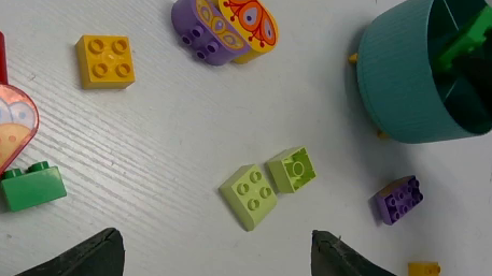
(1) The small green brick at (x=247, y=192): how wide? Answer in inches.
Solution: Approximately 1.5 inches
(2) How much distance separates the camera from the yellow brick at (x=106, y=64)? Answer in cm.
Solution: Approximately 27.8 centimetres
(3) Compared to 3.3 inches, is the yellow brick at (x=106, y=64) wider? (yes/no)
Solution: No
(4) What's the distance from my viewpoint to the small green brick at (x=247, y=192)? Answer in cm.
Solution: Approximately 33.6 centimetres
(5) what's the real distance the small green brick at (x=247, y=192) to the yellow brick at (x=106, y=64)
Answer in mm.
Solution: Approximately 140 millimetres
